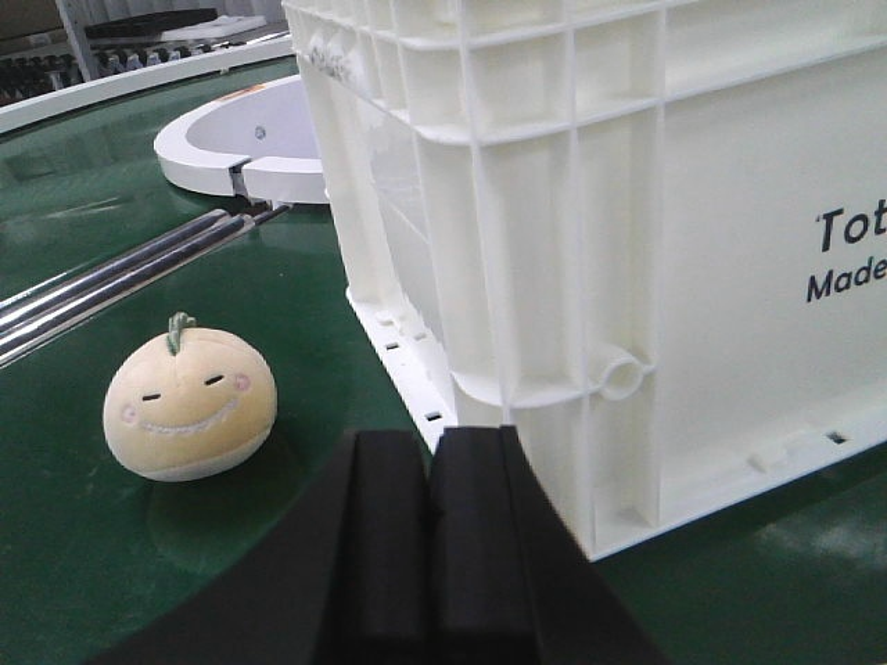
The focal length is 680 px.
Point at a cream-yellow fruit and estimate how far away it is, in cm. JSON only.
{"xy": [191, 398], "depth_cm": 31.9}
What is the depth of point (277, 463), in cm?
35.2
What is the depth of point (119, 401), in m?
0.320
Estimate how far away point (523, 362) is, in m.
0.230
